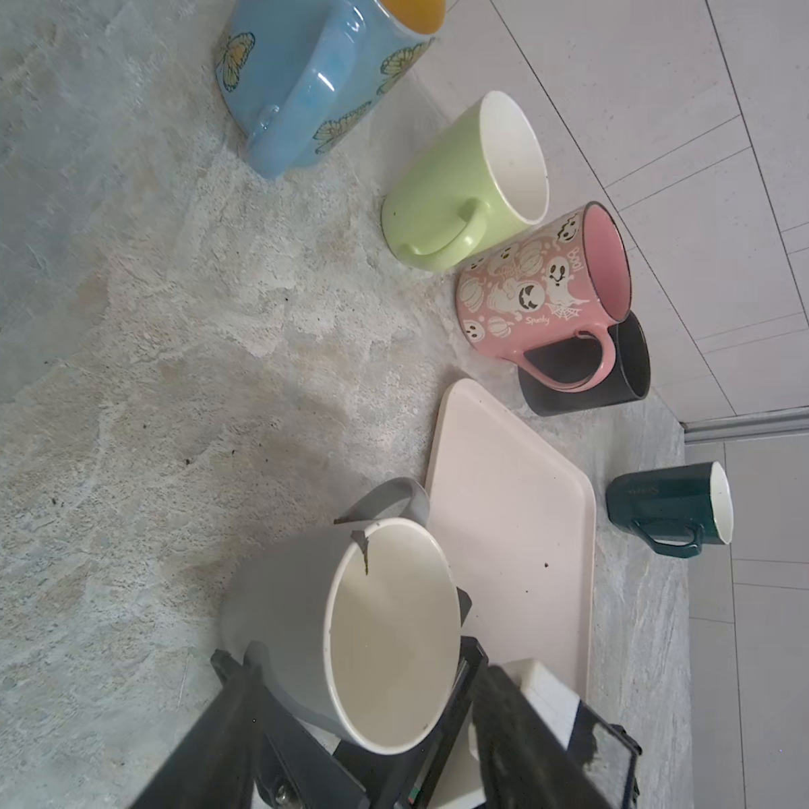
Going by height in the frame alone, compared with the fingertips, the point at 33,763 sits lower.
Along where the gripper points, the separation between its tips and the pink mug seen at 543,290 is 11.5 inches.
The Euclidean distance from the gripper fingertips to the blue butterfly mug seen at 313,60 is 9.1 inches.
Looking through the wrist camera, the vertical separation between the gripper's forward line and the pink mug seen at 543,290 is 0.9 inches up.
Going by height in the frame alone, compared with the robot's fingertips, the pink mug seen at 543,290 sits higher.
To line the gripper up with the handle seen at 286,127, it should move 1.5 inches left and 4.4 inches up.
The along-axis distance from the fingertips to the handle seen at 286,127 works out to 7.6 inches.
